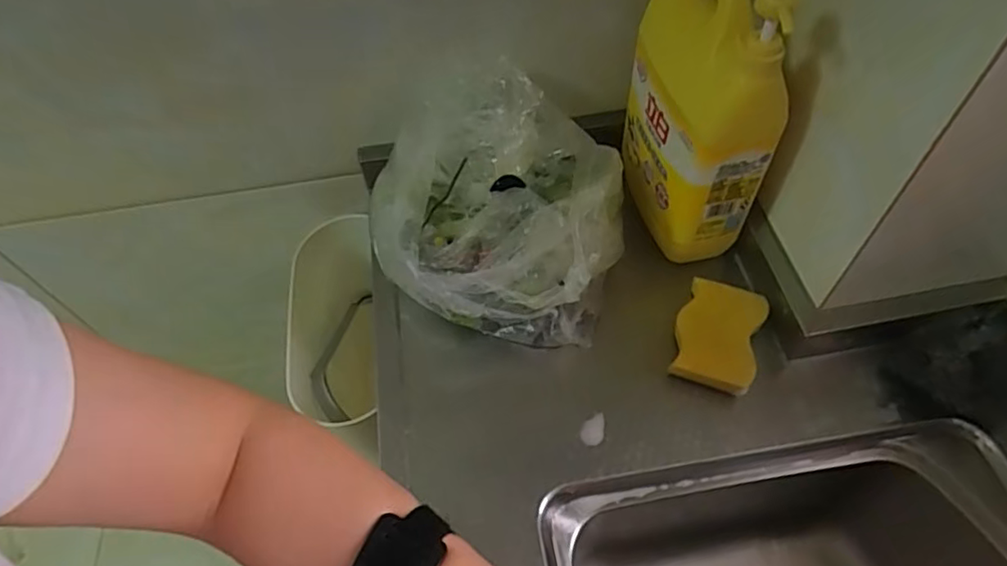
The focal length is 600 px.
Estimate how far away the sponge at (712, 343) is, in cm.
56.3
